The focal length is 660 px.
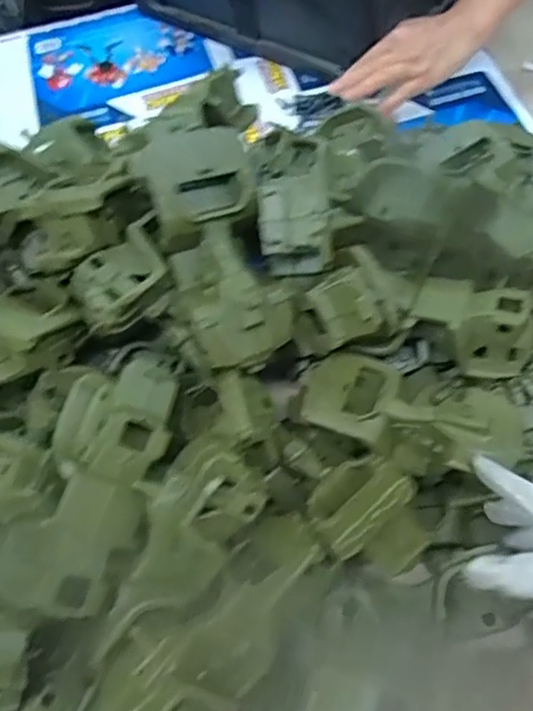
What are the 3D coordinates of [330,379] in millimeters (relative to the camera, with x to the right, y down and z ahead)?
(55, 21, 545)

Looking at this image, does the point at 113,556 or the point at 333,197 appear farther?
the point at 333,197

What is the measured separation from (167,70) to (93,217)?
531mm

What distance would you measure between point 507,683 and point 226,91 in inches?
21.59

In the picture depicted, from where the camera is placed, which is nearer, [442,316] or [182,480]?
[182,480]

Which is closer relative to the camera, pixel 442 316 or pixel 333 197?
pixel 442 316

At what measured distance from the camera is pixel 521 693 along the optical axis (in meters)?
0.476

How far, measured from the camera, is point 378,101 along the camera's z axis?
2.573 feet

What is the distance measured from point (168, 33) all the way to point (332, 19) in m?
0.287

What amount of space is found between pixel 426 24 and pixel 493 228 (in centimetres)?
35.1

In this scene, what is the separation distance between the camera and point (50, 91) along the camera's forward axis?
973 millimetres

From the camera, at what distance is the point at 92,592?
0.481 metres

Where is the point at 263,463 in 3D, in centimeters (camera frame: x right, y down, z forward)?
(0.0, 9.0, 54.4)

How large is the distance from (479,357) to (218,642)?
30.0cm

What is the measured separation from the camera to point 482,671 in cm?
48.1

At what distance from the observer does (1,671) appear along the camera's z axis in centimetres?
43.6

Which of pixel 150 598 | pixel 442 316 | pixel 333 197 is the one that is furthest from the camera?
pixel 333 197

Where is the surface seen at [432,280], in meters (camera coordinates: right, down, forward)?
(0.149, -0.065, 0.569)

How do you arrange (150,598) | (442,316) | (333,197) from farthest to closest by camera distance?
(333,197)
(442,316)
(150,598)

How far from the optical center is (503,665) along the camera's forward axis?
48.3cm

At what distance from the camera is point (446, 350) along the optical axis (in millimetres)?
574

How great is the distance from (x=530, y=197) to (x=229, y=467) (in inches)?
13.51

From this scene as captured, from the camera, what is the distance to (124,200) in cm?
53.6
